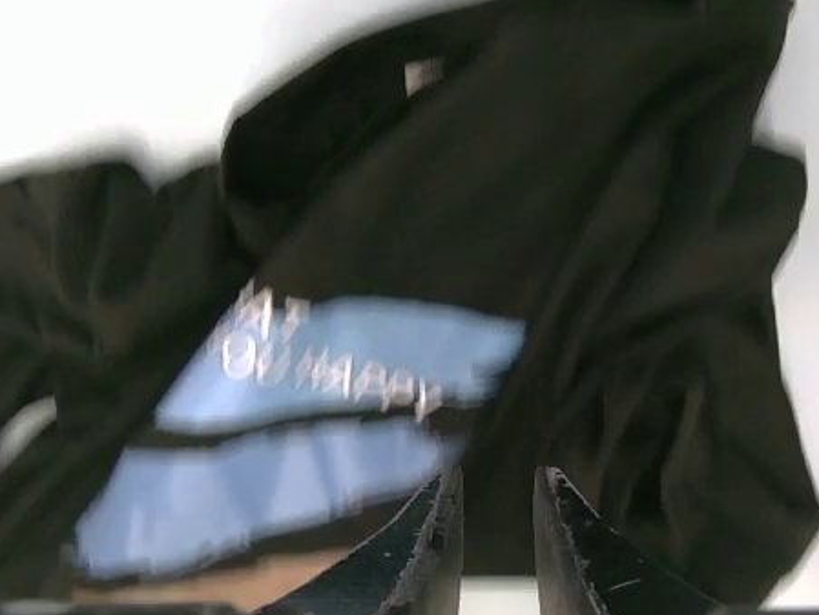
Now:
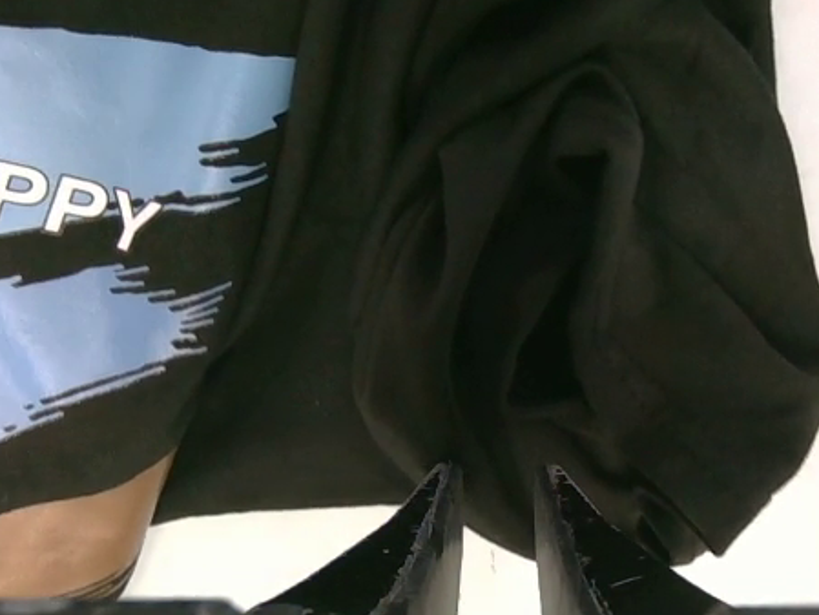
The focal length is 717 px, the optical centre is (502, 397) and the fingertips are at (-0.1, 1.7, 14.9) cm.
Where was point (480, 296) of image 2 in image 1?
[610, 465]
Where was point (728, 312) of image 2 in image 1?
[750, 483]
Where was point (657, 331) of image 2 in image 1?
[709, 491]
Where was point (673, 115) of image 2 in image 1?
[723, 371]
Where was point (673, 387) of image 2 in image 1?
[716, 525]
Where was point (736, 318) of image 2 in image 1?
[755, 481]
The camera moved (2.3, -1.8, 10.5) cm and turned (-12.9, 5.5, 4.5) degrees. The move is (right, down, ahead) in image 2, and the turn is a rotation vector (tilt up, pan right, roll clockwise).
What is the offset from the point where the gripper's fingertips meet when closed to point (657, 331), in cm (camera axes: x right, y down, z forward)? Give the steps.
Match in image 1: (709, 491)
Lens distortion: too large to triangulate
Depth by eye ~ 15.7 cm
Right of the camera = (x - centre x) * depth / focal length = (657 - 502) * 15.7 / 717 = 3.4 cm
Down from the camera = (y - centre y) * depth / focal length = (331 - 397) * 15.7 / 717 = -1.4 cm
Offset = (right, down, depth) - fingertips = (3.4, -1.4, 15.7) - (-0.1, 1.7, 14.9) = (3.5, -3.1, 0.8) cm
Between the fingers? no
